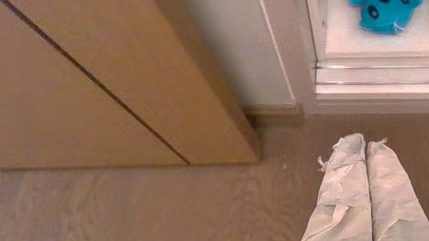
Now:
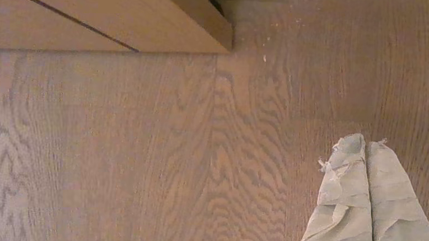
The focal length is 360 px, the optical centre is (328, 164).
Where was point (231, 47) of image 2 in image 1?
[260, 159]
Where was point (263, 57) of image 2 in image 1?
[284, 166]
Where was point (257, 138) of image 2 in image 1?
[278, 227]
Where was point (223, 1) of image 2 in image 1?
[255, 129]
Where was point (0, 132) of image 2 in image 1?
[69, 230]
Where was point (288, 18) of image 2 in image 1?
[303, 138]
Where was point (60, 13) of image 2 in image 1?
[150, 130]
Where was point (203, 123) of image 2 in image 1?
[235, 216]
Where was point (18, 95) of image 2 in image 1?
[90, 200]
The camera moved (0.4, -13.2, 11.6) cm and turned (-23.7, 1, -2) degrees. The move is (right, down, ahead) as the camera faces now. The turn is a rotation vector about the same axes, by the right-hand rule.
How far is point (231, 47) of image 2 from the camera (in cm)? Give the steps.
In image 1: (260, 159)
Lens distortion: small
With the camera's turn undone = (260, 159) rotated by (23.7, -1, 2) degrees = (249, -3)
Disparity in y = -3 - 47 = -50 px
Pixels from centre = -3 - 164 = -167 px
Depth = (focal length * move down - pixels from centre * move ahead) / disparity = (360 * (-13.2) - (-167) * 11.6) / (-50) = (-4752 - (-1937.2)) / (-50) = -2814.8 / (-50) = 56.3 cm
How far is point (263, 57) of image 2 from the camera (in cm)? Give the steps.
In image 1: (284, 166)
Lens distortion: small
With the camera's turn undone = (284, 166) rotated by (23.7, -1, 2) degrees = (276, 6)
Disparity in y = 6 - 57 = -51 px
Pixels from centre = 6 - 164 = -158 px
Depth = (focal length * move down - pixels from centre * move ahead) / disparity = (360 * (-13.2) - (-158) * 11.6) / (-51) = (-4752 - (-1832.8)) / (-51) = -2919.2 / (-51) = 57.2 cm
